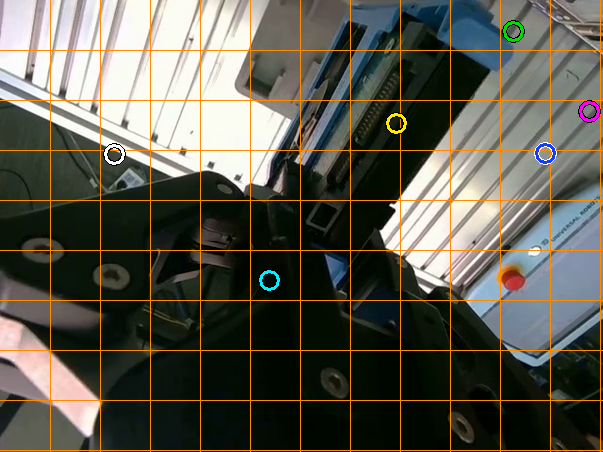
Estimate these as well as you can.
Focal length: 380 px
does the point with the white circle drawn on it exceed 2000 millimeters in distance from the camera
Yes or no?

no

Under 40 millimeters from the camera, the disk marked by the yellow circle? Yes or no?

no

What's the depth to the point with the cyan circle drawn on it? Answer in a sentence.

It's about 93 millimeters away.

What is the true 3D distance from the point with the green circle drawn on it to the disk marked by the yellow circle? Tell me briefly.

About 428 millimeters, straight-line.

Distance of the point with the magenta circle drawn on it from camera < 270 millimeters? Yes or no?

no

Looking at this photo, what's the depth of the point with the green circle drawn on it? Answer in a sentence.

The camera is 423 millimeters from the point with the green circle drawn on it.

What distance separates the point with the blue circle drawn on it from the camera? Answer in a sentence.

The depth is 495 millimeters.

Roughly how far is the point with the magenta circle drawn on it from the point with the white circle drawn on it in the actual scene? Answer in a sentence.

I get 1397 millimeters.

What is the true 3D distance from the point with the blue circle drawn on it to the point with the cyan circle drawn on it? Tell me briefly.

About 534 millimeters apart.

